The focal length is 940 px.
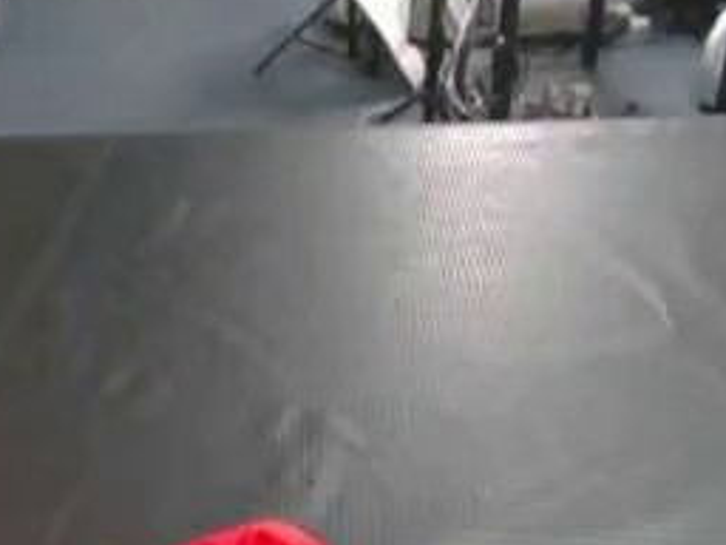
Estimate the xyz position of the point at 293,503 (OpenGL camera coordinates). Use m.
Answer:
(-0.019, -0.063, -0.253)

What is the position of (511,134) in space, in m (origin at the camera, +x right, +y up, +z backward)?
(0.069, 0.065, -0.484)

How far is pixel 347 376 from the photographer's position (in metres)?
0.305

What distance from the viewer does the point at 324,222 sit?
0.402m

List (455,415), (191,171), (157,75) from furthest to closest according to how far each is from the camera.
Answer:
(157,75) > (191,171) > (455,415)

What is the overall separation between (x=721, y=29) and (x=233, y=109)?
53.39 inches

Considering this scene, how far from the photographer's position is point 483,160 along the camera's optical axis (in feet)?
1.498

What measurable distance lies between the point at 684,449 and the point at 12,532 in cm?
18.9

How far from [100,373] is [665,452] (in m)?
0.175

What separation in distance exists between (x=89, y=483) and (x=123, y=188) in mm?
208

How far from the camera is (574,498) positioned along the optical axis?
25.7 cm

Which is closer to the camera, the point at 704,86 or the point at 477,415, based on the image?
the point at 477,415

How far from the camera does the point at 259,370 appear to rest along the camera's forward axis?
1.008 ft

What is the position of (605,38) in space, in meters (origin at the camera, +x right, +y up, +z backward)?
(0.797, 0.780, -3.466)

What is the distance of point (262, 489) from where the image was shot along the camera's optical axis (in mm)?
257

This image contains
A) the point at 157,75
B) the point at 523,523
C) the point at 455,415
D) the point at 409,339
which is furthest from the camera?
the point at 157,75

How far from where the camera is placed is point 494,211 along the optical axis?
408 millimetres

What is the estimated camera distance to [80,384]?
0.982ft

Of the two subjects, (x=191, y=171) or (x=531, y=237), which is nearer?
(x=531, y=237)

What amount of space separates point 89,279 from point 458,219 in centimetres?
15.4

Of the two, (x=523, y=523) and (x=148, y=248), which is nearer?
(x=523, y=523)

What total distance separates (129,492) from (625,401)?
15.1cm

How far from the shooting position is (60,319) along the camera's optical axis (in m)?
0.333
